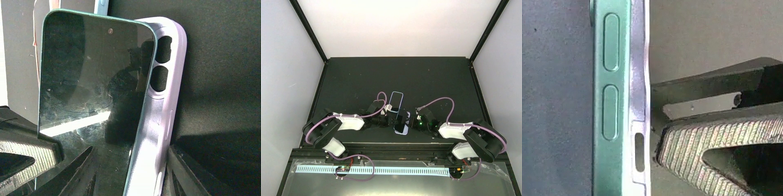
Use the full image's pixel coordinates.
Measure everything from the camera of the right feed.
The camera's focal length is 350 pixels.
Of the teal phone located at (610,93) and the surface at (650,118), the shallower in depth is the teal phone located at (610,93).
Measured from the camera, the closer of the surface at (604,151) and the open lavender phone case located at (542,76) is the surface at (604,151).
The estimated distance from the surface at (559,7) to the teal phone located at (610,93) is 6 cm.
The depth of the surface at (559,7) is 12 cm.
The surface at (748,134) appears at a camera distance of 12 cm.
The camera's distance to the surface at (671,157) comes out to 12 cm.
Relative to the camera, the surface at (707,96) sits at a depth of 17 cm.
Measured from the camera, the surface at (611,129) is 8 cm away.
